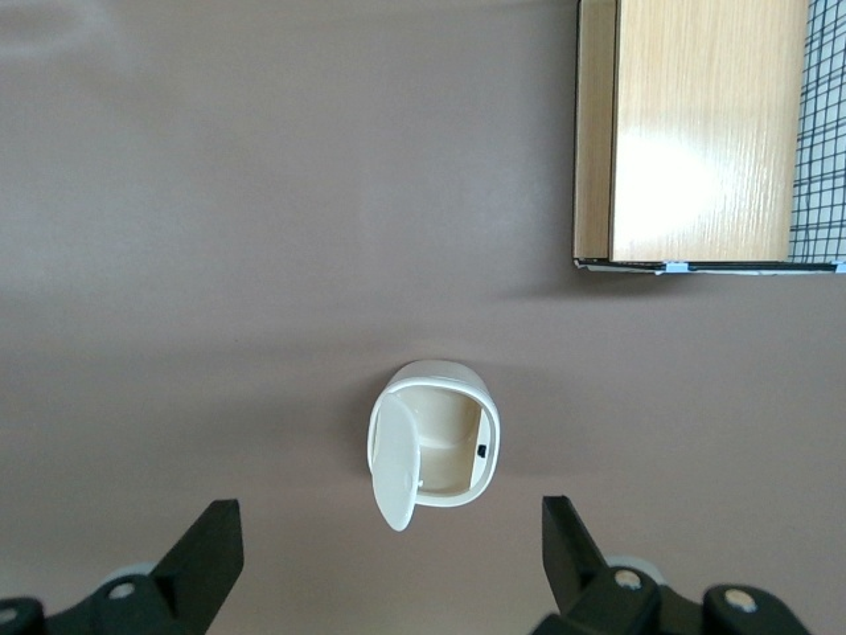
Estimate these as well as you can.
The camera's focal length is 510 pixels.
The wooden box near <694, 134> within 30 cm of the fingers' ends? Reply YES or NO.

NO

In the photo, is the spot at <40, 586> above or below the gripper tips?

below

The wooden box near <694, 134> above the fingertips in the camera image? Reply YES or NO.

YES

